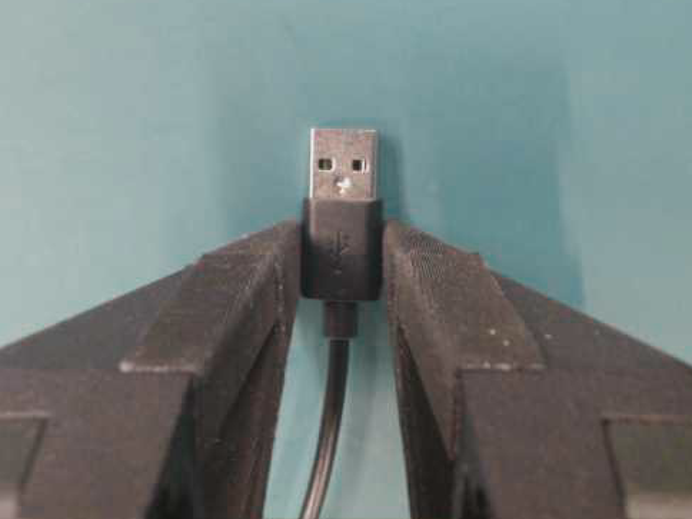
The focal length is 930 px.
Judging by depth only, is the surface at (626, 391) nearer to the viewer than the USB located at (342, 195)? yes
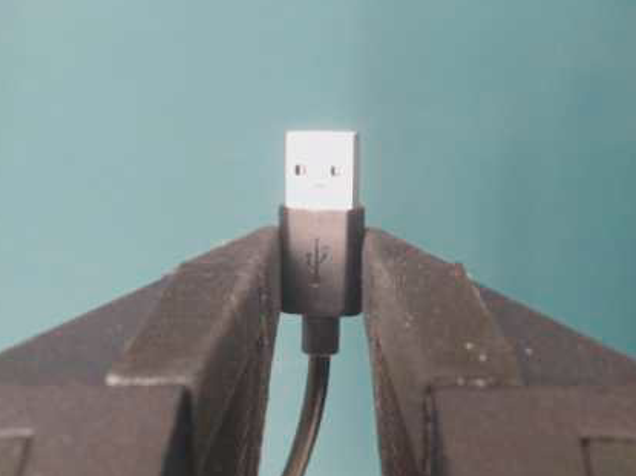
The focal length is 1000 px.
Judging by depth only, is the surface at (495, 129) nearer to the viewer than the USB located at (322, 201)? no
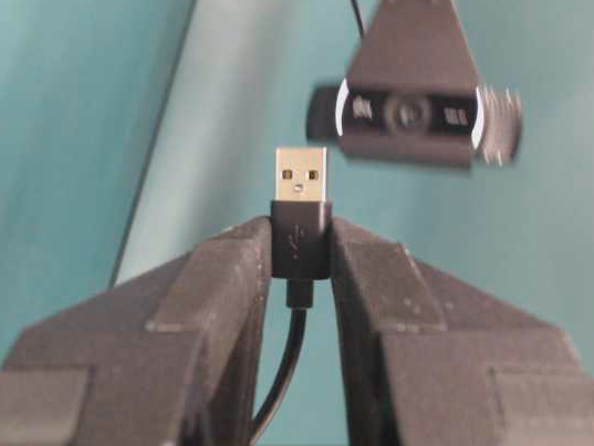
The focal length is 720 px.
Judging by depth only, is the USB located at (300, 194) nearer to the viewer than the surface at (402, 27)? yes
